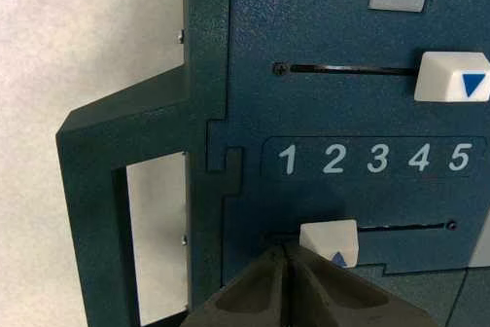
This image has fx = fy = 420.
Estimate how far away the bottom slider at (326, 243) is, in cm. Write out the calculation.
Real span ≈ 1.9 cm
Endpoints: (299, 243), (358, 243)
Apparent span = 358 − 299 = 59 px
Distance from the camera = focal length × real span ÷ apparent span = 420 × 1.9 ÷ 59 = 13.5 cm
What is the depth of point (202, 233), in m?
0.138
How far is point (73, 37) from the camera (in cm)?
18.3
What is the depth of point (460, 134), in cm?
13.7
